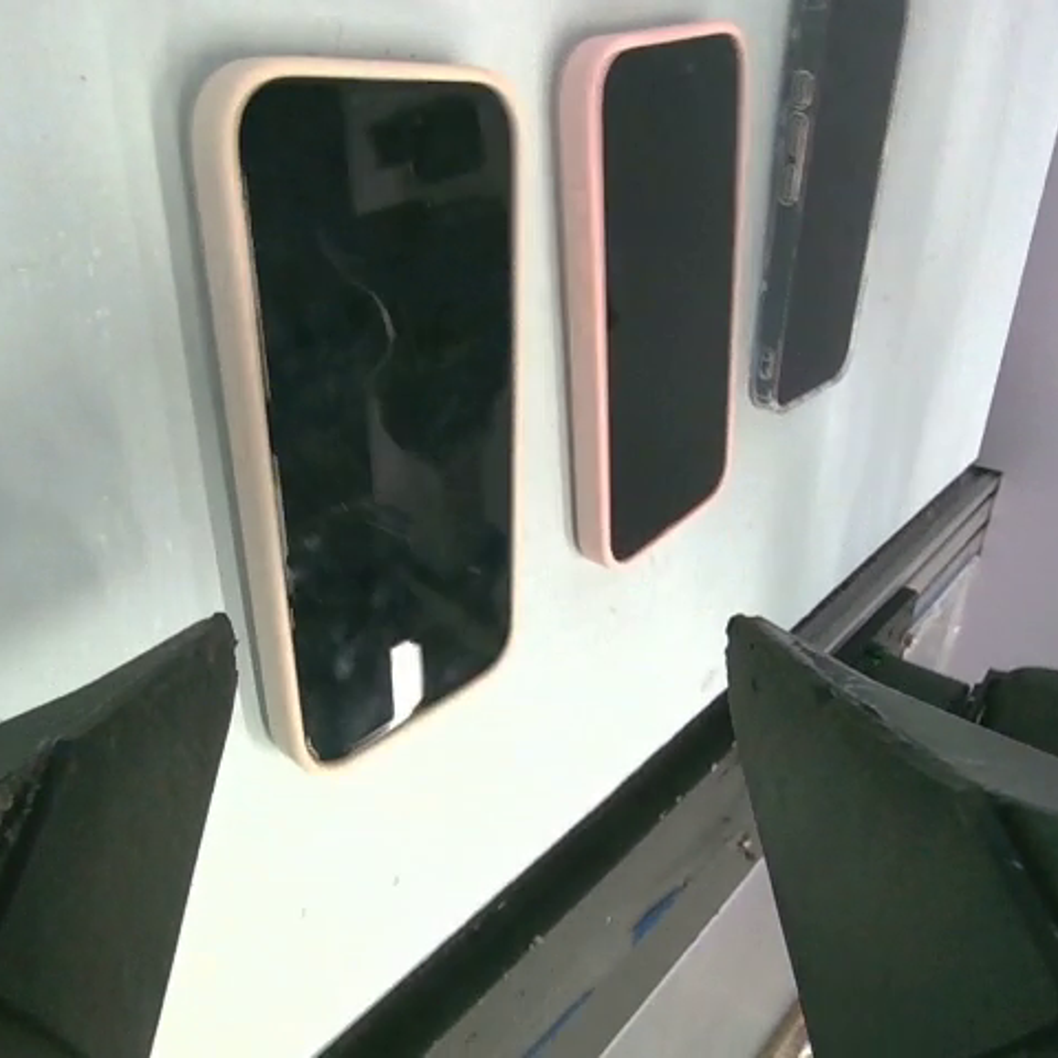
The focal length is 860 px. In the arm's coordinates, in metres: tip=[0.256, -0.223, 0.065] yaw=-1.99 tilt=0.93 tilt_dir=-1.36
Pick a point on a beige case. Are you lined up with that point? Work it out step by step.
Beige case: pixel (228, 89)
Going straight down, the gripper lands at: (310, 561)
Gap right in the picture: about -0.006 m
Gap up in the picture: about 0.088 m
Picture right, in the arm's axes = (cos(yaw), sin(yaw)) = (cos(-1.99), sin(-1.99)) = (-0.407, -0.913)
Picture up, in the arm's axes = (-sin(yaw), cos(yaw)) = (0.913, -0.407)
Move = gap right * picture right + gap up * picture up = -0.006 * (-0.407, -0.913) + 0.088 * (0.913, -0.407) = (0.083, -0.030) m
New position = tip + move = (0.256, -0.223) + (0.083, -0.030) = (0.339, -0.253) m
Distance to move = sqrt(0.083^2 + (-0.030)^2) = 0.088 m
Lined up (within 0.02 m)? 0.088 >= 0.02, so no
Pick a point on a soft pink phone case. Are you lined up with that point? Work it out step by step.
Soft pink phone case: pixel (585, 71)
Going straight down, the gripper lands at: (310, 561)
Gap right in the picture: about 0.089 m
Gap up in the picture: about 0.098 m
Picture right, in the arm's axes = (cos(yaw), sin(yaw)) = (cos(-1.99), sin(-1.99)) = (-0.407, -0.913)
Picture up, in the arm's axes = (-sin(yaw), cos(yaw)) = (0.913, -0.407)
Move = gap right * picture right + gap up * picture up = 0.089 * (-0.407, -0.913) + 0.098 * (0.913, -0.407) = (0.053, -0.121) m
New position = tip + move = (0.256, -0.223) + (0.053, -0.121) = (0.309, -0.344) m
Distance to move = sqrt(0.053^2 + (-0.121)^2) = 0.132 m
Lined up (within 0.02 m)? 0.132 >= 0.02, so no
